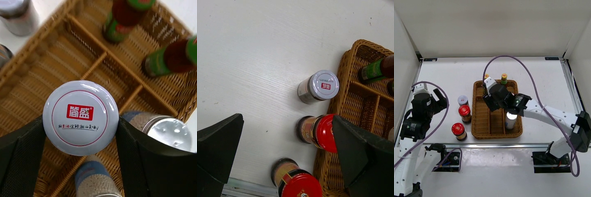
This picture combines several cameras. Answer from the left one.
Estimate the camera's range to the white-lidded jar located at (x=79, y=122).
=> 12.8 cm
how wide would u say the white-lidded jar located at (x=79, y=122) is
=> 6.2 cm
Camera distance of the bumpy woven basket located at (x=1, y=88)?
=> 26.0 cm
